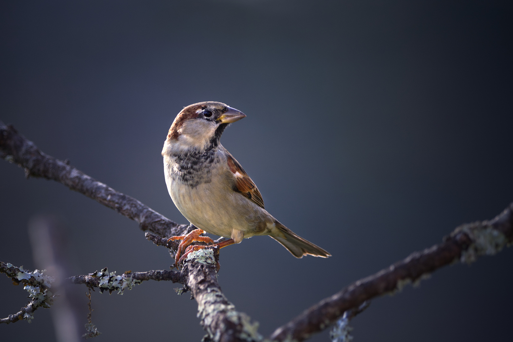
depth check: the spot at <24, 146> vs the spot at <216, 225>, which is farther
Farther: the spot at <24, 146>
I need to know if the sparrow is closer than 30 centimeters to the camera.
Yes.
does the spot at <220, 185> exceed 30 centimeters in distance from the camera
No.
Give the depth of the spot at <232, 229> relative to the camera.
About 25.8 centimeters from the camera.
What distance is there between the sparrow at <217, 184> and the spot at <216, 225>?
roughly 2.5 centimeters
